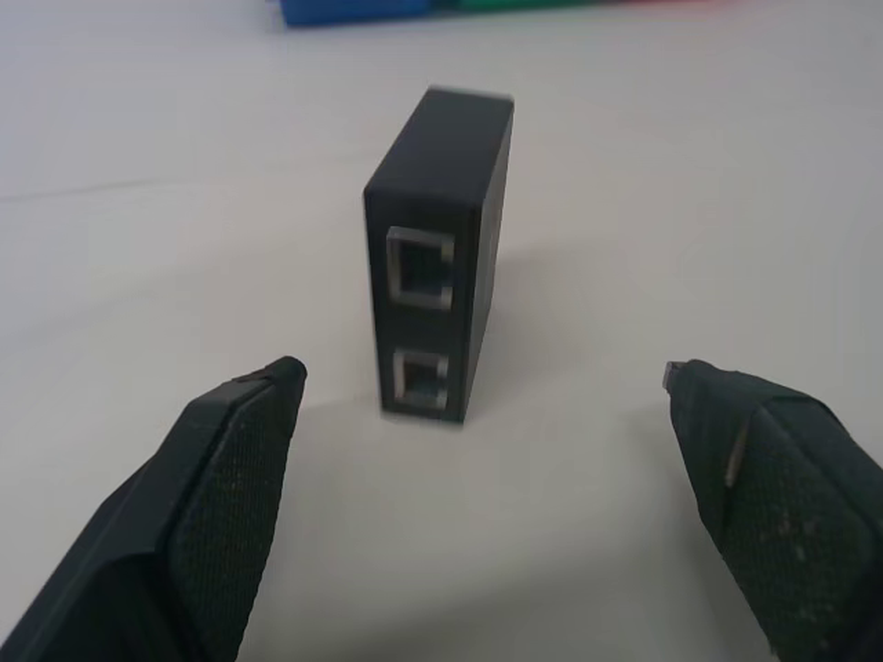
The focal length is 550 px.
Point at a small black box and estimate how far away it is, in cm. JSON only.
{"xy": [433, 196], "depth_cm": 8.3}
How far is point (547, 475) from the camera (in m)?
0.106
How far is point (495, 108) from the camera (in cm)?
10.8
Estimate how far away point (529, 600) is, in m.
0.089
